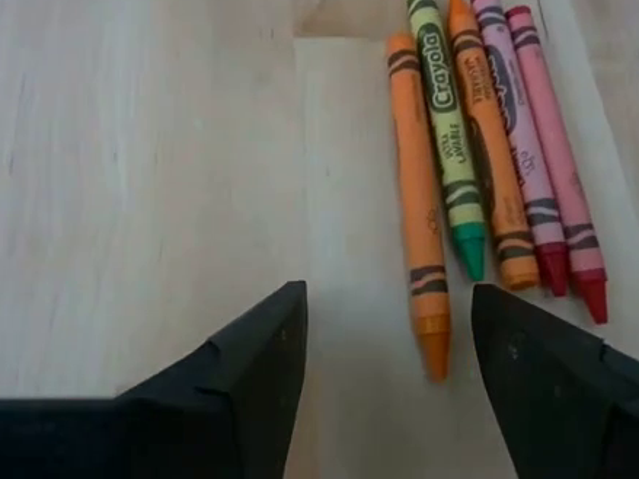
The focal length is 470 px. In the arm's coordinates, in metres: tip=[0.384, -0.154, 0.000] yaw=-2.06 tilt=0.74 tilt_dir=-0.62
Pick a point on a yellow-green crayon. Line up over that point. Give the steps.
Yellow-green crayon: pixel (459, 181)
Going straight down, the gripper lands at: (390, 306)
Offset right in the image ~ 0.017 m
Offset up in the image ~ 0.030 m
Image right, in the arm's axes = (cos(yaw), sin(yaw)) = (cos(-2.06), sin(-2.06)) = (-0.470, -0.883)
Image up, in the arm's axes = (-sin(yaw), cos(yaw)) = (0.883, -0.470)
Move = offset right * image right + offset up * image up = 0.017 * (-0.470, -0.883) + 0.030 * (0.883, -0.470) = (0.018, -0.029) m
Goal = tip + move = (0.384, -0.154) + (0.018, -0.029) = (0.402, -0.183) m
Distance to move = sqrt(0.018**2 + (-0.029)**2) = 0.034 m
Lined up to begin with (within 0.02 m)? 0.034 >= 0.02, so no
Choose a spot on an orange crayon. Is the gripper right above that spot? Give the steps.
Orange crayon: pixel (408, 105)
Going straight down, the gripper lands at: (390, 306)
Offset right in the image ~ 0.005 m
Offset up in the image ~ 0.052 m
Image right, in the arm's axes = (cos(yaw), sin(yaw)) = (cos(-2.06), sin(-2.06)) = (-0.470, -0.883)
Image up, in the arm's axes = (-sin(yaw), cos(yaw)) = (0.883, -0.470)
Move = offset right * image right + offset up * image up = 0.005 * (-0.470, -0.883) + 0.052 * (0.883, -0.470) = (0.044, -0.029) m
Goal = tip + move = (0.384, -0.154) + (0.044, -0.029) = (0.428, -0.183) m
Distance to move = sqrt(0.044**2 + (-0.029)**2) = 0.053 m
Lined up (within 0.02 m)? 0.053 >= 0.02, so no
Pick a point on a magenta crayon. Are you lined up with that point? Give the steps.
Magenta crayon: pixel (543, 217)
Going straight down, the gripper lands at: (390, 306)
Offset right in the image ~ 0.037 m
Offset up in the image ~ 0.021 m
Image right, in the arm's axes = (cos(yaw), sin(yaw)) = (cos(-2.06), sin(-2.06)) = (-0.470, -0.883)
Image up, in the arm's axes = (-sin(yaw), cos(yaw)) = (0.883, -0.470)
Move = offset right * image right + offset up * image up = 0.037 * (-0.470, -0.883) + 0.021 * (0.883, -0.470) = (0.001, -0.043) m
Goal = tip + move = (0.384, -0.154) + (0.001, -0.043) = (0.385, -0.197) m
Distance to move = sqrt(0.001**2 + (-0.043)**2) = 0.043 m
Lined up (within 0.02 m)? 0.043 >= 0.02, so no
